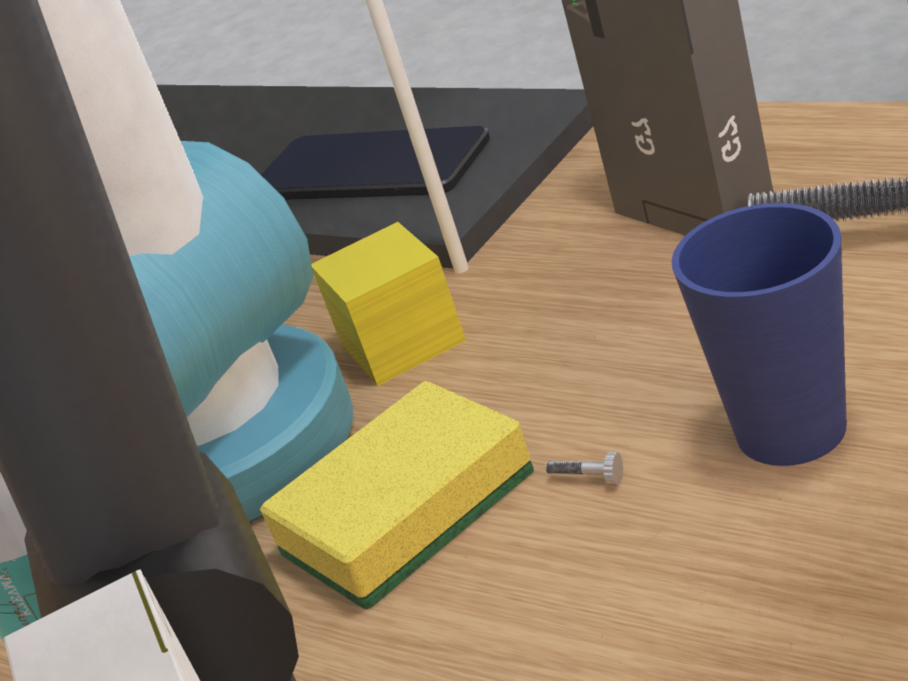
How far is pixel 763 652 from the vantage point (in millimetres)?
548

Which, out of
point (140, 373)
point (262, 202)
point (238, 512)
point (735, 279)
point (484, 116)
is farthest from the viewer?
point (484, 116)

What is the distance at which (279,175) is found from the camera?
0.954m

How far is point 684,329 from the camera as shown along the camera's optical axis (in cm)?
73.0

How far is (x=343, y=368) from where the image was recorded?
0.788m

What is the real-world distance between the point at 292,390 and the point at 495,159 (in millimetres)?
253

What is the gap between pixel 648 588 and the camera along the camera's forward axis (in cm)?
59.2

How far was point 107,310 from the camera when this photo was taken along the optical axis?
1.313 ft

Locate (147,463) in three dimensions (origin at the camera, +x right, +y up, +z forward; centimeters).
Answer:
(-8.7, -3.5, 42.2)

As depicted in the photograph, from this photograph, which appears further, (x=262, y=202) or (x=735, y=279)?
(x=262, y=202)

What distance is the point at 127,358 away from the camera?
409 mm

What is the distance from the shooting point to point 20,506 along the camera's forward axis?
431mm

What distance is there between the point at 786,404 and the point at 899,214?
0.203 meters

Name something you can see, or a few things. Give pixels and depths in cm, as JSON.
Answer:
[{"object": "phone", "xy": [371, 163], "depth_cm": 92.9}, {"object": "sponge", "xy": [397, 492], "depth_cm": 63.8}]

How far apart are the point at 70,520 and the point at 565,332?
1.242 feet

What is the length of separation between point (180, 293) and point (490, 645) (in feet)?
0.673

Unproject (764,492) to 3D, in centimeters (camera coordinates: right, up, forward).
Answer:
(13.0, -6.4, 61.9)
